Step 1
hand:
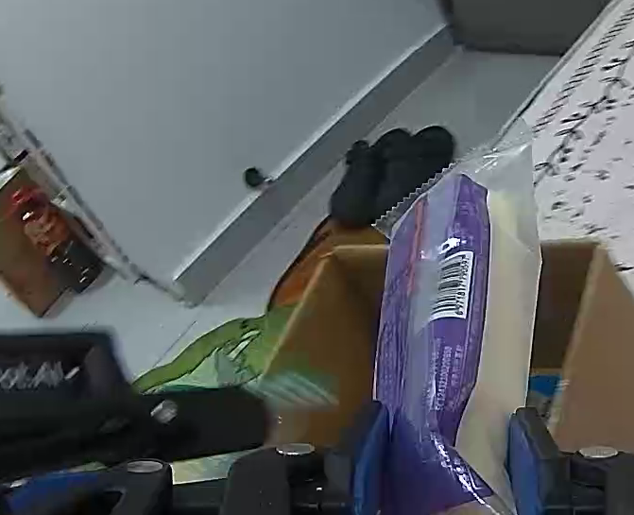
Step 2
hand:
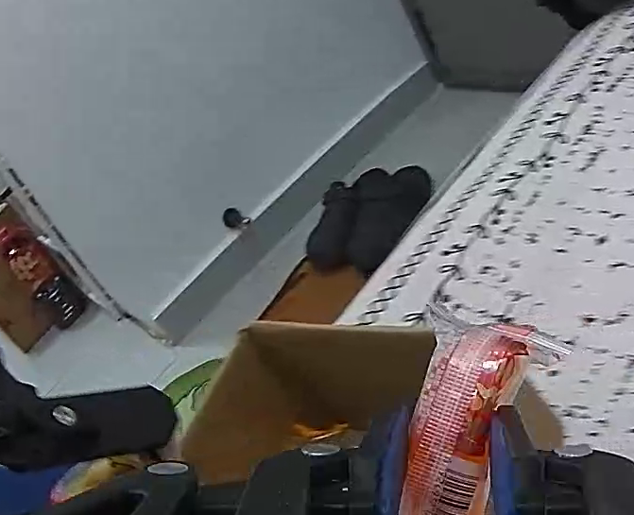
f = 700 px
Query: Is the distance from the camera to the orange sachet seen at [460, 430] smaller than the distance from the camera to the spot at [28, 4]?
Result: yep
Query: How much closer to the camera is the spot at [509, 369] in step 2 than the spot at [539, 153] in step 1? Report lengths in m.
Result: 0.33 metres
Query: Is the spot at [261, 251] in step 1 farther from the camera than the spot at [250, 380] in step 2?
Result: yep
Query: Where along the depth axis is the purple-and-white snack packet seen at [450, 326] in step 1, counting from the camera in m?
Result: 0.14 metres
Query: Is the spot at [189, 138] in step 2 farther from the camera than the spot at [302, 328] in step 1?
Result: yep
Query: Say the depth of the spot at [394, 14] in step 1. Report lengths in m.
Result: 1.58 metres
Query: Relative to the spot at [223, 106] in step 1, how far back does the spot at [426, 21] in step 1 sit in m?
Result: 0.23 metres
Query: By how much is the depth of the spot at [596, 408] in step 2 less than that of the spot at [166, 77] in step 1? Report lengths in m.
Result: 1.00 metres
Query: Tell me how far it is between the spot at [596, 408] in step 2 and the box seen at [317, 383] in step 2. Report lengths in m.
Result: 0.15 metres
